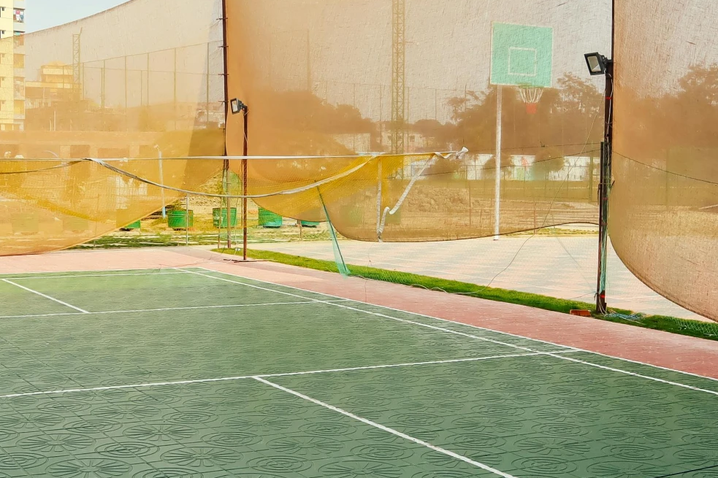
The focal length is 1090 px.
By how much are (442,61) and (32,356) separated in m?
5.30

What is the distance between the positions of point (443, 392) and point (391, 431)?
126 cm

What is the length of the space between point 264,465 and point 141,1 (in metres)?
11.9

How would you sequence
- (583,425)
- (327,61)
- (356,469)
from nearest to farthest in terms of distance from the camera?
1. (356,469)
2. (583,425)
3. (327,61)

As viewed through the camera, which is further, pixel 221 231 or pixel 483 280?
pixel 221 231

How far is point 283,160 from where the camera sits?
48.4 ft

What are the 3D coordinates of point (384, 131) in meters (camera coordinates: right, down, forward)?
(0.29, -1.23, 12.65)

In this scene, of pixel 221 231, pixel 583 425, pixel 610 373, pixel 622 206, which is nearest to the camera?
pixel 583 425

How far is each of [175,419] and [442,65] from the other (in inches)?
237

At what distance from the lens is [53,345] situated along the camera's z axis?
31.2ft

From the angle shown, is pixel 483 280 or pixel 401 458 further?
pixel 483 280

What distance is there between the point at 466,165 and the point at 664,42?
8.55 ft

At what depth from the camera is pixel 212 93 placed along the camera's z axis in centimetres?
1647

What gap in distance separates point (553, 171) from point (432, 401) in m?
4.16

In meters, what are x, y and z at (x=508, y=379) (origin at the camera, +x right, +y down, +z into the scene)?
(1.13, 1.07, 8.31)

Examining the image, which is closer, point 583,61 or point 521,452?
point 521,452

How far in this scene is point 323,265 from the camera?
17550mm

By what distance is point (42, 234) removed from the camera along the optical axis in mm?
16750

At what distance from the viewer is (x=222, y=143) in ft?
54.2

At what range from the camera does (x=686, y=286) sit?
963 centimetres

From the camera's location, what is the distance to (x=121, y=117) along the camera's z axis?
16.1m

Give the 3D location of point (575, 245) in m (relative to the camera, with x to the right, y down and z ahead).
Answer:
(4.82, 0.16, 24.54)

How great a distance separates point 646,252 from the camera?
998 centimetres
